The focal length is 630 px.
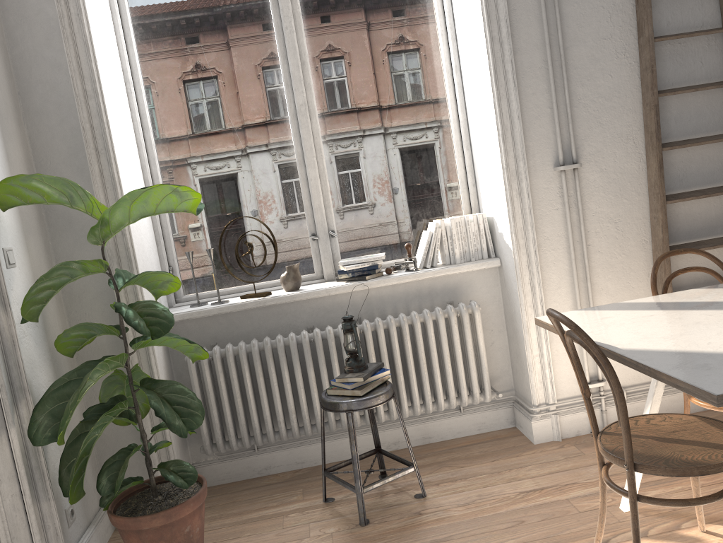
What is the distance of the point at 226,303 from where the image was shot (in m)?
3.21

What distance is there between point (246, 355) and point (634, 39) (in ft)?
8.06

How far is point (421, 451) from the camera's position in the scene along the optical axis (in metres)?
3.32

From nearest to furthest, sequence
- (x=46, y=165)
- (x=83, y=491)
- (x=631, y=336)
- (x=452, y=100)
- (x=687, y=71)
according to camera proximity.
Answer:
1. (x=631, y=336)
2. (x=83, y=491)
3. (x=46, y=165)
4. (x=687, y=71)
5. (x=452, y=100)

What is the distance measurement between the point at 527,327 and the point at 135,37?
2516 millimetres

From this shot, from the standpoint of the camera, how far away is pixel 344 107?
3435mm

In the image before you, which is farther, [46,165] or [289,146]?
[289,146]

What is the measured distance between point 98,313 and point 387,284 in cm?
140

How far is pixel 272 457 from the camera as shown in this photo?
3.32 m

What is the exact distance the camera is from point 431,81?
11.4ft

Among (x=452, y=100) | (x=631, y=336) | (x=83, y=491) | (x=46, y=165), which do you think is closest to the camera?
(x=631, y=336)

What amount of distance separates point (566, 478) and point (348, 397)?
3.40 feet

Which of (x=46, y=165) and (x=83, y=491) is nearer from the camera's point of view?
(x=83, y=491)

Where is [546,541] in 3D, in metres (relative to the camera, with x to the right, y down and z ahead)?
(0.69, 0.98, 2.33)

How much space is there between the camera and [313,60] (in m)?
3.39

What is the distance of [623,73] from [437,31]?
101 centimetres

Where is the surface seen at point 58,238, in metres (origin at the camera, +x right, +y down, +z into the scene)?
(-1.38, -0.17, 2.85)

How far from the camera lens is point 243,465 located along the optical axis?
10.9 ft

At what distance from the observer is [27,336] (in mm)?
2482

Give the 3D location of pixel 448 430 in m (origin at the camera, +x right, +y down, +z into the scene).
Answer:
(0.48, 0.84, 3.42)

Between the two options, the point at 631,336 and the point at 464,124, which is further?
the point at 464,124

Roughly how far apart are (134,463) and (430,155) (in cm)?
221

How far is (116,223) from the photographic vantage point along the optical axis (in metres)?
2.43
